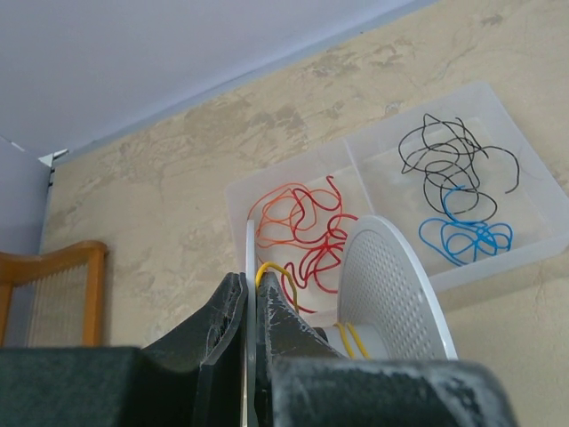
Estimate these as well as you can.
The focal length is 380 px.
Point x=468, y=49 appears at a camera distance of 463 millimeters.
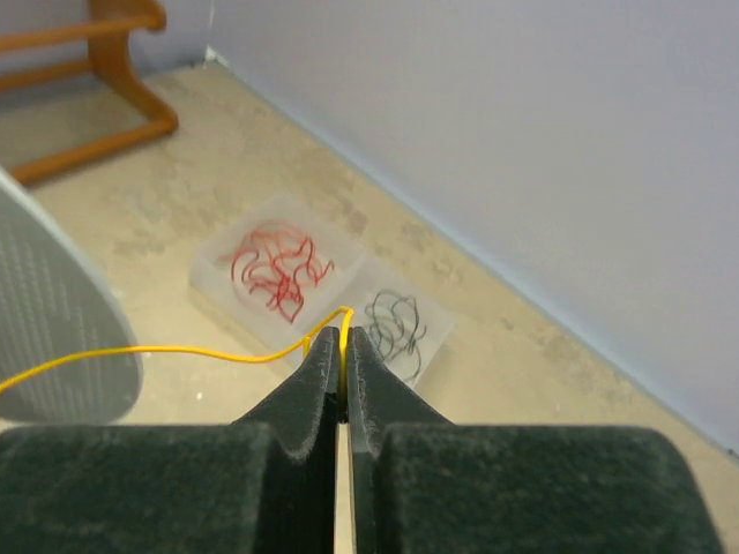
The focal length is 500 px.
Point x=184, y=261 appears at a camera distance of 609 millimeters.
